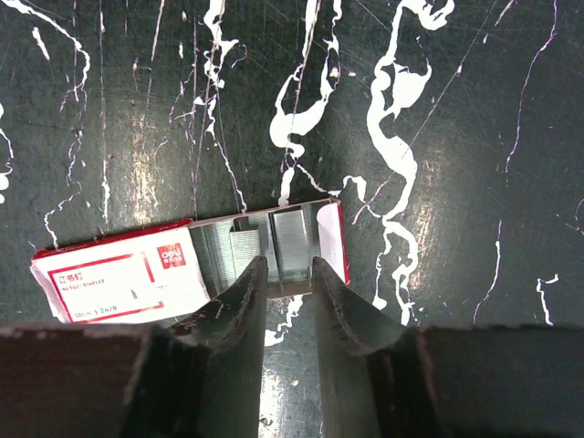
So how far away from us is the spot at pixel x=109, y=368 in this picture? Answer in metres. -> 0.032
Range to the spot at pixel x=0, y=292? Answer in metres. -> 0.160
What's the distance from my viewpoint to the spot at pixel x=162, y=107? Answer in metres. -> 0.142
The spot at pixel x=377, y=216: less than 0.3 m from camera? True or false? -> True
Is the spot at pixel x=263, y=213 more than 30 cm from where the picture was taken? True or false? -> False
